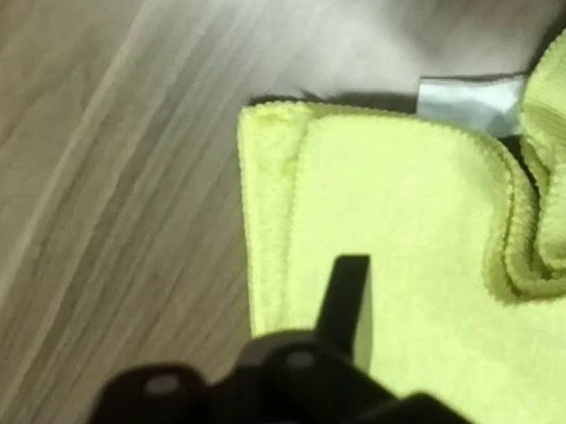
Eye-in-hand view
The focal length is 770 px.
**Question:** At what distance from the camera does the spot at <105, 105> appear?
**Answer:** 10.3 inches.

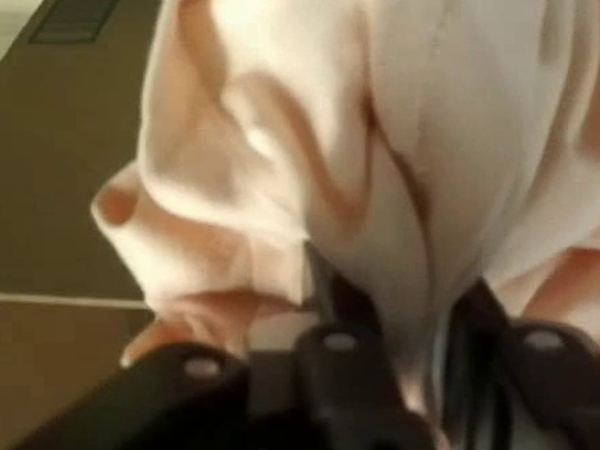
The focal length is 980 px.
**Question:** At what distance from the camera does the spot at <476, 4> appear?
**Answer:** 5.9 inches.

